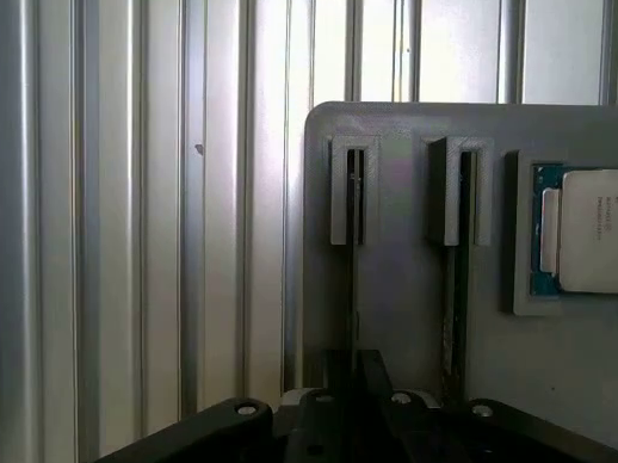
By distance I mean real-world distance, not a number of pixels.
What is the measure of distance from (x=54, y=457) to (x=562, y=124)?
9.12 inches

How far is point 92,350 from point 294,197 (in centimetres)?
9.9

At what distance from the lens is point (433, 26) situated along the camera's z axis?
174 millimetres

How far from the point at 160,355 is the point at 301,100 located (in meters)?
0.11

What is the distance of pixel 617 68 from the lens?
17.6 centimetres

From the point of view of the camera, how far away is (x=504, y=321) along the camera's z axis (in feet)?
0.57

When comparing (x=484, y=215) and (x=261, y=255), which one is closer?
(x=484, y=215)

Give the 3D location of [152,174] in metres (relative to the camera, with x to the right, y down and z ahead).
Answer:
(-0.060, -0.022, 0.179)

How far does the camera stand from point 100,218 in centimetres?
18.0

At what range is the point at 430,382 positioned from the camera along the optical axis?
174 millimetres

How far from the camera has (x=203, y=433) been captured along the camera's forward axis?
0.299ft

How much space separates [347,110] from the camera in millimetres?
168

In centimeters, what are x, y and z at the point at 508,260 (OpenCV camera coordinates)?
(7.3, 1.1, 17.0)

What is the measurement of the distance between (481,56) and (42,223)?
0.18m

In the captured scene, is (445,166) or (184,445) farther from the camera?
(445,166)

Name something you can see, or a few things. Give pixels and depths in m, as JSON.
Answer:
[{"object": "square silver-lidded processor chip", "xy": [610, 230], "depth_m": 0.157}, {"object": "grey moulded parts fixture", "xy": [412, 288], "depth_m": 0.172}]

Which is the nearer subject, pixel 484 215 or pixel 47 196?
pixel 484 215

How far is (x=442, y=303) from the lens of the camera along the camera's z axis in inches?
6.78
